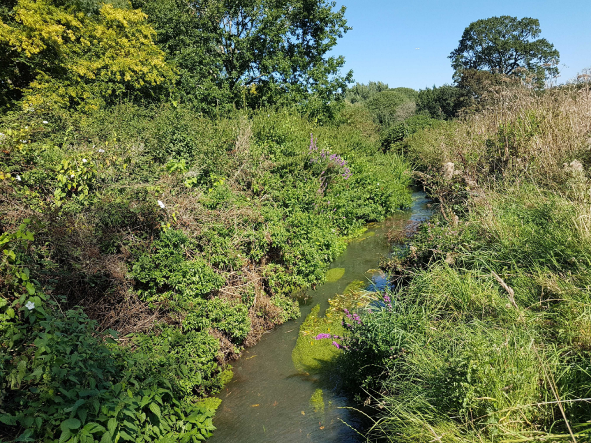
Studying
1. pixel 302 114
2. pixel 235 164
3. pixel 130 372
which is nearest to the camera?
pixel 130 372

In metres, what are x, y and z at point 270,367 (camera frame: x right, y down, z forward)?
(-0.36, 2.12, 5.38)

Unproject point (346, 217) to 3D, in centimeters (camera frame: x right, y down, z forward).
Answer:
(148, -11, 1087)

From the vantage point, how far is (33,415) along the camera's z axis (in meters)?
2.89

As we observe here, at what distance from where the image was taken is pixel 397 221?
11734 mm

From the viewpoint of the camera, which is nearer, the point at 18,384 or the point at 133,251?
the point at 18,384

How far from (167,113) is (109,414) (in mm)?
7803

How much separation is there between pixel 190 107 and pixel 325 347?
12.6m

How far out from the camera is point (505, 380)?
2.62 meters

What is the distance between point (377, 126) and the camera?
25672 mm

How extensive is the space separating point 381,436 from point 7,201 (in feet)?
17.1

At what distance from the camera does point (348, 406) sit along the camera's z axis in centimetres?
398

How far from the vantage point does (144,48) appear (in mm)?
14148

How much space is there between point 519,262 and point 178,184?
17.7 feet

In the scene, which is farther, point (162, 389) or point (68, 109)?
point (68, 109)

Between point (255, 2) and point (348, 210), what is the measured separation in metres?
11.5

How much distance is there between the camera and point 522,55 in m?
40.4

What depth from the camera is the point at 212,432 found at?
4219 millimetres

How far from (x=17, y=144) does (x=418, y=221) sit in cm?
785

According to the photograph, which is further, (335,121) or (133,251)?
(335,121)

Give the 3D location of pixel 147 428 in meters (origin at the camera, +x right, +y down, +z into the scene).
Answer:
(-1.34, 1.88, 3.37)

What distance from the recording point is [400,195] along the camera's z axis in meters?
13.4

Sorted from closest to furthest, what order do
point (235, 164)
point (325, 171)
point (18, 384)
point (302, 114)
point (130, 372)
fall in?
point (18, 384) → point (130, 372) → point (235, 164) → point (325, 171) → point (302, 114)
